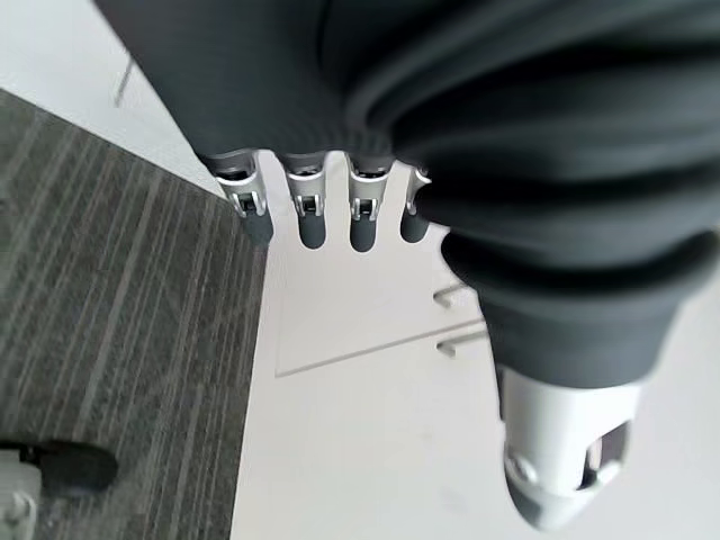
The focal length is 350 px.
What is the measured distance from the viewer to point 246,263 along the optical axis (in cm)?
79.8

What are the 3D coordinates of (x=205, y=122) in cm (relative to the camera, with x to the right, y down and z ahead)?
(-3.5, -3.6, 7.6)

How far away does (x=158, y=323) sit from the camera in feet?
2.067

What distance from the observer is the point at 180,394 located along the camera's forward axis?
0.617 meters

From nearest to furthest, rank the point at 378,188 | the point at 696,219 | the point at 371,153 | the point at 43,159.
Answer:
the point at 696,219
the point at 371,153
the point at 378,188
the point at 43,159

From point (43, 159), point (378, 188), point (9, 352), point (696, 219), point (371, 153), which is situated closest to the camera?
point (696, 219)

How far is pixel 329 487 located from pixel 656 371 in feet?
1.315

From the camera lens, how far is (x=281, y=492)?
1.789 ft

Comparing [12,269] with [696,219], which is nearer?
[696,219]

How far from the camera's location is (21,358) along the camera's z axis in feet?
1.613

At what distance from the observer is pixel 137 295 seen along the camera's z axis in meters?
0.621

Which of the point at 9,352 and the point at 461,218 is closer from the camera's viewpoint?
the point at 461,218

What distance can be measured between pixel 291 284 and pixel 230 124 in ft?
2.192

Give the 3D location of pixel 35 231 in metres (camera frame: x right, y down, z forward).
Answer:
(-0.519, -0.094, 0.549)

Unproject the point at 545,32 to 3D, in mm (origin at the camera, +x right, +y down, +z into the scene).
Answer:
(21, -30, 41)

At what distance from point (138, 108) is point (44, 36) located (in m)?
0.151

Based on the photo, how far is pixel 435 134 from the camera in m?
0.056

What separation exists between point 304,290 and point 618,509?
55.4 centimetres

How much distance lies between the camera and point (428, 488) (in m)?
0.371

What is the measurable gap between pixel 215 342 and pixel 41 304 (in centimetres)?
26.5

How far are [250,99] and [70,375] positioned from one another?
63.9 centimetres

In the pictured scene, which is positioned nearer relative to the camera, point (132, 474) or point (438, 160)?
point (438, 160)

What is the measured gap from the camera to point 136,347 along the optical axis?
23.43 inches
